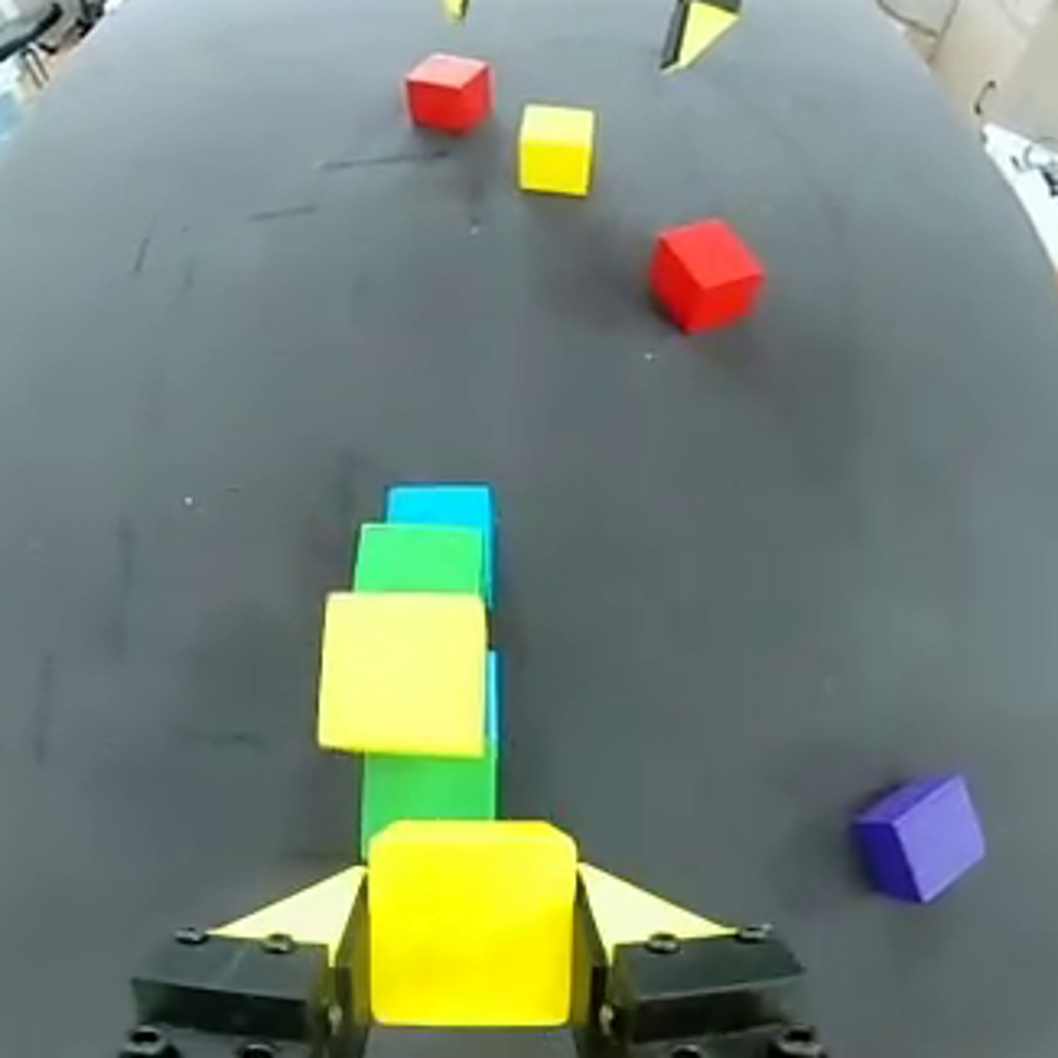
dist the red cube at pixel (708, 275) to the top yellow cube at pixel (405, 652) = 18.6 cm
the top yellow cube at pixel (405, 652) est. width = 3.1 cm
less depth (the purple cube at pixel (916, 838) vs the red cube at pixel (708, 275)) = the purple cube
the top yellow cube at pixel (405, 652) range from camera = 13.1 cm
